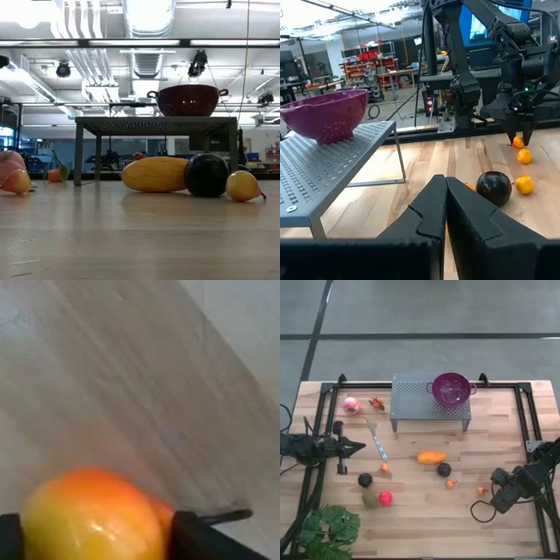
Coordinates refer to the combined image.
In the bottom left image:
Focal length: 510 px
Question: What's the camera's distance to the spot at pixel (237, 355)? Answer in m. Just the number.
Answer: 0.106

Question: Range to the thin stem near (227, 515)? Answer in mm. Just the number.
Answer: 115

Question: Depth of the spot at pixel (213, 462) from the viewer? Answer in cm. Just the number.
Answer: 11.1

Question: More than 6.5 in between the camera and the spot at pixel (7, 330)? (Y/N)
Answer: N

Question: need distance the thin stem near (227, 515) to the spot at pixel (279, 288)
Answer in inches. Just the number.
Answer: 1.9

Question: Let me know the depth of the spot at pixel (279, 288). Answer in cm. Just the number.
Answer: 10.3

